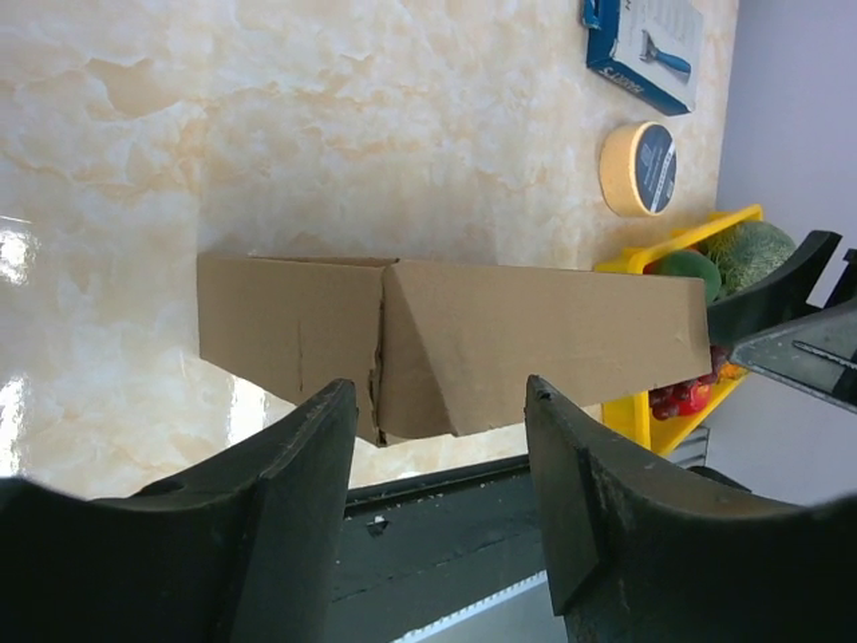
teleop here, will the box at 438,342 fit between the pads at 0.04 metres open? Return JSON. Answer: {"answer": false}
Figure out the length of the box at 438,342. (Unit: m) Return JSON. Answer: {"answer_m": 0.30}
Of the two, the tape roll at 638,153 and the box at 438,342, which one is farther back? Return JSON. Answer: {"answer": "tape roll"}
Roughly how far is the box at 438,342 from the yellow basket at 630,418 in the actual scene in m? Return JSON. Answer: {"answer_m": 0.48}
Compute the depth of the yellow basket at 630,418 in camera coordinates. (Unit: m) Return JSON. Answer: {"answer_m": 0.59}
